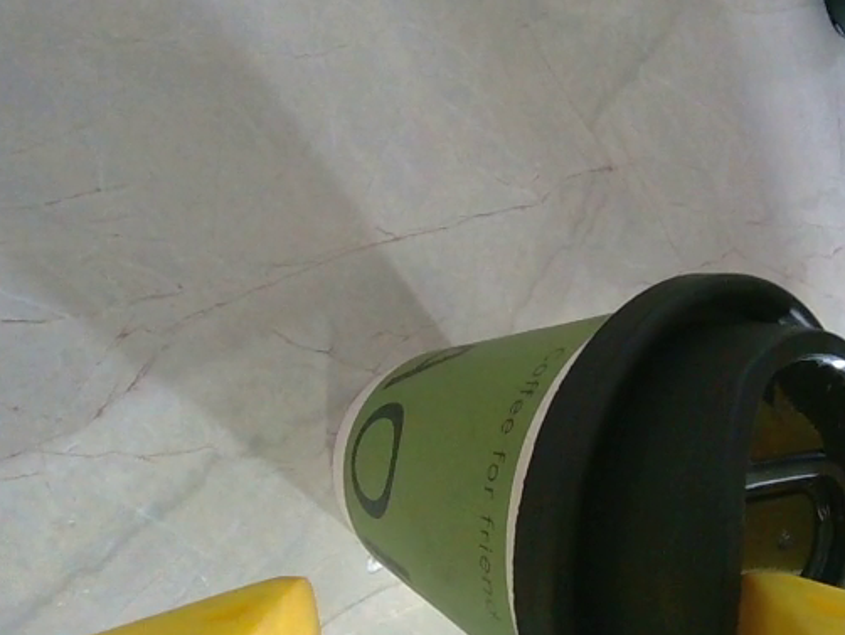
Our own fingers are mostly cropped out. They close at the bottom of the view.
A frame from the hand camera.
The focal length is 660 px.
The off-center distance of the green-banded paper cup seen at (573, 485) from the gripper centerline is 0.007 meters to the right.
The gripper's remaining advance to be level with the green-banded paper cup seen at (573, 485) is 0.007 meters.
